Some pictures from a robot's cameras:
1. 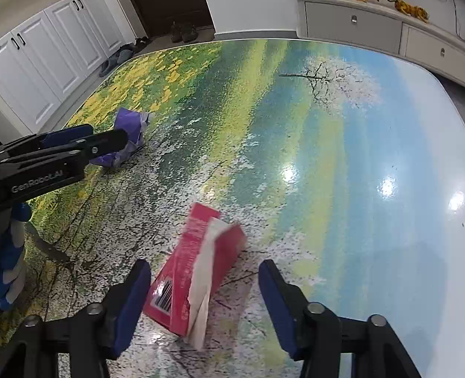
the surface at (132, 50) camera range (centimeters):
178.1
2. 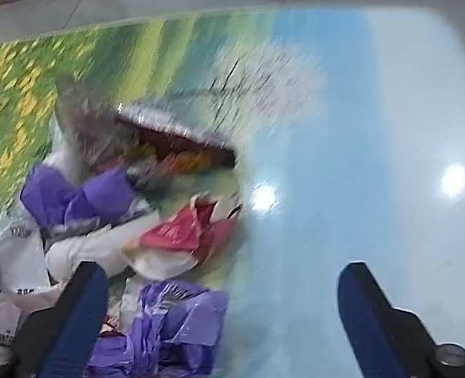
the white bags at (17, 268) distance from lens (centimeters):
21.8
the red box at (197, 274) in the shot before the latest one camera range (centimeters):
10.7
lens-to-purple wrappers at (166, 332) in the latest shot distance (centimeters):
18.3
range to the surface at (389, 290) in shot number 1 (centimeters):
10.3
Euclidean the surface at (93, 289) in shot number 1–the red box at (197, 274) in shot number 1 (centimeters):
9.4
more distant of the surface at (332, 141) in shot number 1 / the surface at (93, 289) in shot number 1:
surface at (332, 141) in shot number 1
